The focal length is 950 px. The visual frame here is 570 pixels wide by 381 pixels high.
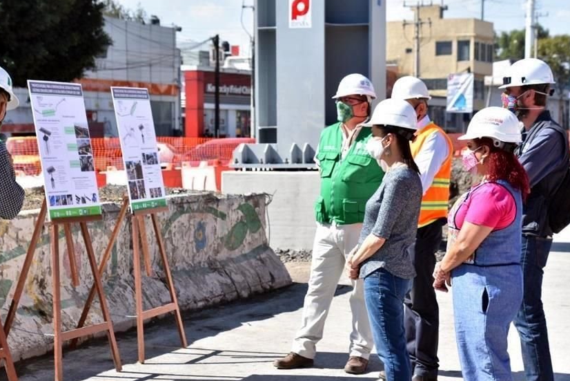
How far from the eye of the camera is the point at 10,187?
203 inches

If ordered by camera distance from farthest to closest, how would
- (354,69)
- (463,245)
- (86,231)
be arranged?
(354,69)
(86,231)
(463,245)

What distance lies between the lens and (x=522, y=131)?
613 cm

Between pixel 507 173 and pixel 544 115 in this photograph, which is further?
pixel 544 115

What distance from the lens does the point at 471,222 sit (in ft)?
16.0

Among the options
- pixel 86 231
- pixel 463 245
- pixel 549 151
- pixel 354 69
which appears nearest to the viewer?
pixel 463 245

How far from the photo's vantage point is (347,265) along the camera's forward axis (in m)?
5.78

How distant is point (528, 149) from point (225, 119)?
231 feet

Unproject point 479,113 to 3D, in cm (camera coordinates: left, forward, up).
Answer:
(-105, 508, 41)

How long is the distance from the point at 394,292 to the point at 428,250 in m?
1.38

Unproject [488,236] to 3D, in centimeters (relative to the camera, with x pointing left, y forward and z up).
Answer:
(-106, 493, -24)

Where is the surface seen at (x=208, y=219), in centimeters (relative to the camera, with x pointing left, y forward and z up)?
(85, 1049, -32)

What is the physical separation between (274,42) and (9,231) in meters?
7.64

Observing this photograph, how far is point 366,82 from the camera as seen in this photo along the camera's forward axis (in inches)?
290

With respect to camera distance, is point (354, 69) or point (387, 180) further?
point (354, 69)

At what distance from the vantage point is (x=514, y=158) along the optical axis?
5032mm

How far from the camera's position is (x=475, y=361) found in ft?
16.2

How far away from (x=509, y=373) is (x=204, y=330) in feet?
14.2

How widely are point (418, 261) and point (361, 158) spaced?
0.94m

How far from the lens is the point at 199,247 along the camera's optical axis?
33.8 feet

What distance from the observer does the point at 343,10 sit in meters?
14.0

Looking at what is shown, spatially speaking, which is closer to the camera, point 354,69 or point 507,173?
point 507,173

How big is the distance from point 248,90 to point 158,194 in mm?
72128
